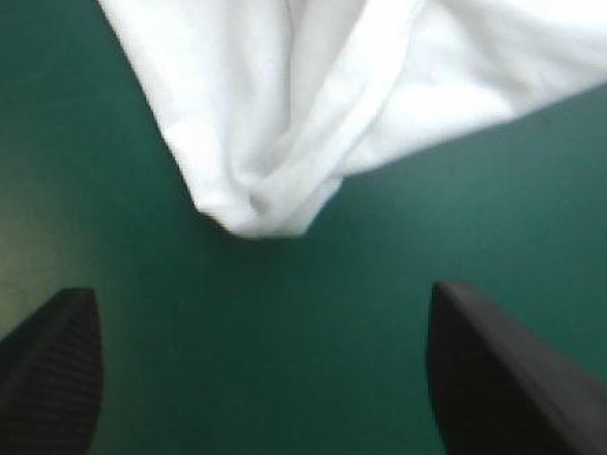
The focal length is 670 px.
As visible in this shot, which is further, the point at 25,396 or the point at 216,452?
the point at 216,452

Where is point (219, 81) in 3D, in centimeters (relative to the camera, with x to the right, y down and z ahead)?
(-2.2, -3.8, 17.3)

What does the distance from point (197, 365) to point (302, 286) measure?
3.8 centimetres

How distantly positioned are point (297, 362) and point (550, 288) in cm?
7.6

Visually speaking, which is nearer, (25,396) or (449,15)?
(25,396)

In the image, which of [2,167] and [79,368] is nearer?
[79,368]

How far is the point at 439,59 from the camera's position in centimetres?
17.8

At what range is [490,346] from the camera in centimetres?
9.6

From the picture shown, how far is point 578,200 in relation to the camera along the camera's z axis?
0.199 meters

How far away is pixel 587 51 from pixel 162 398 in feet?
0.493

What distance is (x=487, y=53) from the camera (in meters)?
0.179

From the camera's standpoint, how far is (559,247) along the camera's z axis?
0.202 m

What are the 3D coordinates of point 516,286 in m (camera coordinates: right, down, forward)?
(0.061, 0.016, 0.202)

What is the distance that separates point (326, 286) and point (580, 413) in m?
0.119

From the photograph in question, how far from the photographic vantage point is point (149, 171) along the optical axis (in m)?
0.185

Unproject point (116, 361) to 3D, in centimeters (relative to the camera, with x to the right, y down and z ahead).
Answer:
(-5.3, 3.8, 19.4)

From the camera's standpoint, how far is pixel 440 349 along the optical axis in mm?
116

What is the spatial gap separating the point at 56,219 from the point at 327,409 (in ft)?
0.310

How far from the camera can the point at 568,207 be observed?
0.200 meters

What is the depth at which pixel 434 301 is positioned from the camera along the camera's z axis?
11.8 centimetres

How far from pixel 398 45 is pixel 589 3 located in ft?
0.169
